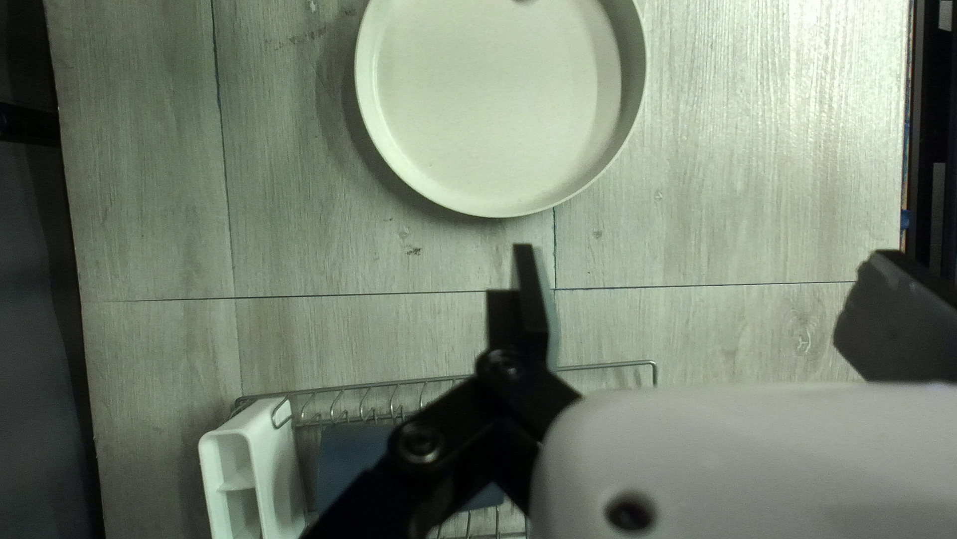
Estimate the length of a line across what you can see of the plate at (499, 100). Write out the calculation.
Physical size ≈ 24.2 cm
Edge pixels: (359, 108), (639, 108)
Apparent size = 639 - 359 = 280 px
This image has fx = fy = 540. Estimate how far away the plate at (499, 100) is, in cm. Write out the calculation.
Depth = focal length · physical size / apparent size = 540 · 24.2 / 280 = 46.7 cm
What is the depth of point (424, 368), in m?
0.513
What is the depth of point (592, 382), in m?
0.506
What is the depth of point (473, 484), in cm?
10.4
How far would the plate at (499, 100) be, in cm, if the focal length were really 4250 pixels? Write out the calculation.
Depth = focal length · physical size / apparent size = 4250 · 24.2 / 280 = 367.3 cm
